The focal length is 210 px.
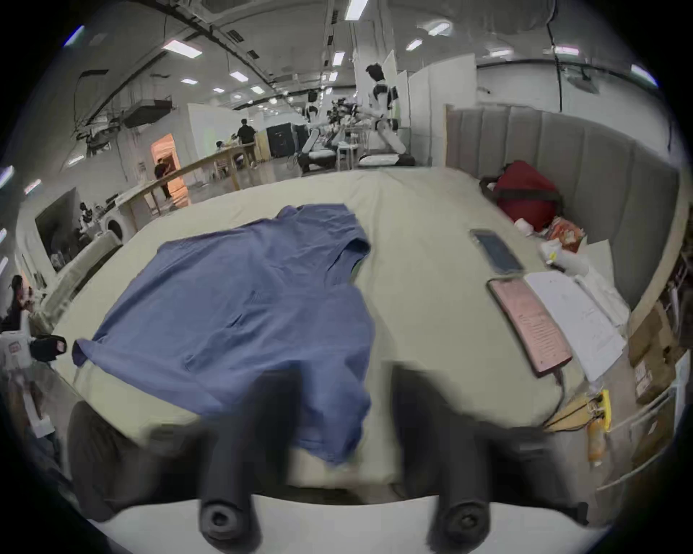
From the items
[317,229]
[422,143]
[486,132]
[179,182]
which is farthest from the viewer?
[179,182]

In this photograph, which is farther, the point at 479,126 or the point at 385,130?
the point at 385,130

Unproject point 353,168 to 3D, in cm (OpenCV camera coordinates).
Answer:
(11.8, -178.0, 307.2)

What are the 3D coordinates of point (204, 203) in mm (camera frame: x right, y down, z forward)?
(-796, -413, 925)

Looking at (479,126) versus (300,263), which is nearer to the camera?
(300,263)

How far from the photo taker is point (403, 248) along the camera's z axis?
0.356 metres

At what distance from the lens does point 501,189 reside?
0.457 m

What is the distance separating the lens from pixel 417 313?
242 millimetres

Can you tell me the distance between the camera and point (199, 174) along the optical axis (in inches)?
196.66

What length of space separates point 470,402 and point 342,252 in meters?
0.285

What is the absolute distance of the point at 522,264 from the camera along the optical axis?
28.8cm

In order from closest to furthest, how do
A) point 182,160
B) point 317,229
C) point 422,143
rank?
point 317,229 → point 422,143 → point 182,160

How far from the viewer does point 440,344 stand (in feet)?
0.671

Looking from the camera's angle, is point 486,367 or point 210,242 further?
point 210,242

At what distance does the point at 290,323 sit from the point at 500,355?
25.0cm

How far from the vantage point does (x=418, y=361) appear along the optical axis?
0.632ft

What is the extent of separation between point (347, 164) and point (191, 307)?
142.81 inches

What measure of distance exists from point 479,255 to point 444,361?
9.20 inches

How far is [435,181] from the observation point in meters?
0.710

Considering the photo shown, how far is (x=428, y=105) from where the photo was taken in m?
2.240

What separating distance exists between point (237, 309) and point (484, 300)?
0.350 metres

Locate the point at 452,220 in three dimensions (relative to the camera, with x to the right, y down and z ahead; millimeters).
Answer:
(248, -133, 431)

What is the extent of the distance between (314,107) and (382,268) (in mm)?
3766
